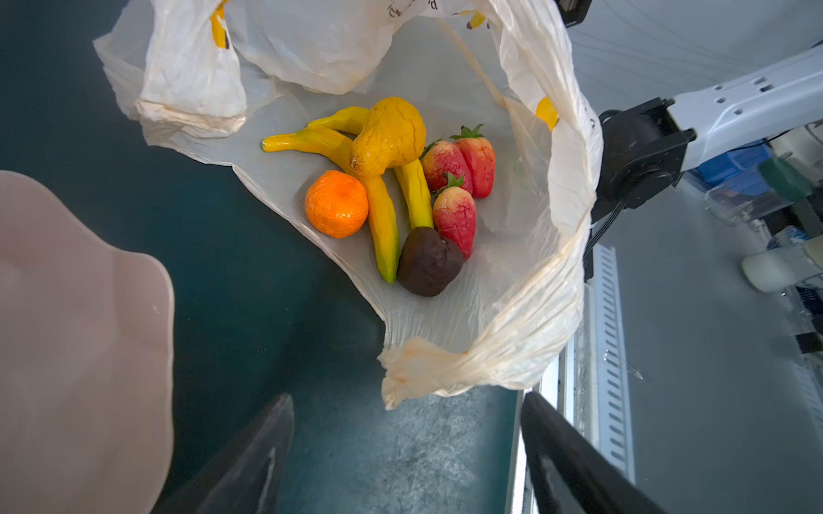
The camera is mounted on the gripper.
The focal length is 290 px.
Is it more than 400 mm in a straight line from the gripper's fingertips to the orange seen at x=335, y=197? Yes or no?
no

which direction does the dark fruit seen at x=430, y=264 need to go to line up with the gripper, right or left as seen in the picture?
left

